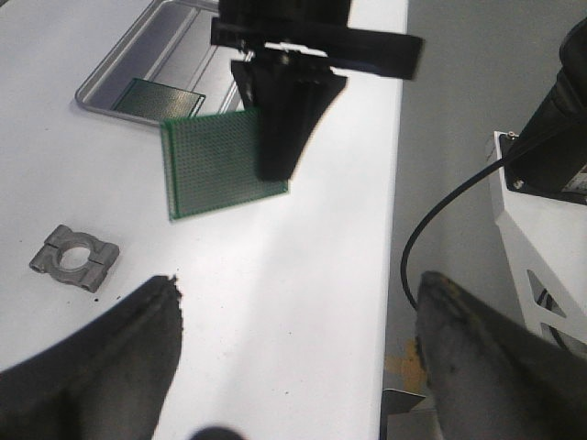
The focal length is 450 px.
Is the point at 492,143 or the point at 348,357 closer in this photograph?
the point at 348,357

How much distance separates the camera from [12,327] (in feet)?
1.022

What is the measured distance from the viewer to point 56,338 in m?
0.311

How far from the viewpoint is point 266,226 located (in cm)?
39.0

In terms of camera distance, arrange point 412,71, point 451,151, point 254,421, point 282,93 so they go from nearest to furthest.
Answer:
1. point 412,71
2. point 282,93
3. point 254,421
4. point 451,151

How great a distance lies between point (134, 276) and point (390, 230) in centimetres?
21.9

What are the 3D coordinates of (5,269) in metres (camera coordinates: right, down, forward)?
(-0.214, 0.052, 0.336)

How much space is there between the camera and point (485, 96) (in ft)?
5.581

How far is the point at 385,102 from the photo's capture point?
51.6 cm

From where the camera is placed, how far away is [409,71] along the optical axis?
0.629 feet

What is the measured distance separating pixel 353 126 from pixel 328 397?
0.278 meters

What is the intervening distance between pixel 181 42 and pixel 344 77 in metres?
0.353

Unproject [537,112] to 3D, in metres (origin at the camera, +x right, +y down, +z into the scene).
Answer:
(0.229, -0.082, 0.426)

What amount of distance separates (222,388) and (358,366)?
9.7 centimetres

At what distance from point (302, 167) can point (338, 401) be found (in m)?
0.214

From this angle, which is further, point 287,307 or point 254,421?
point 287,307

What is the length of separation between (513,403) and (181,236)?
0.327 metres

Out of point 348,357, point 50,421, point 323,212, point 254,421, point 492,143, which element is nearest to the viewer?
point 50,421

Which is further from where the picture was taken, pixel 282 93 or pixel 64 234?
pixel 64 234

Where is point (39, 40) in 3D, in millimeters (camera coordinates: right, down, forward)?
(-284, -177, 506)

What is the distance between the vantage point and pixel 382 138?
18.76 inches

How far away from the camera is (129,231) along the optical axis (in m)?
0.370

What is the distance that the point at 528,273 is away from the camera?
46.1cm
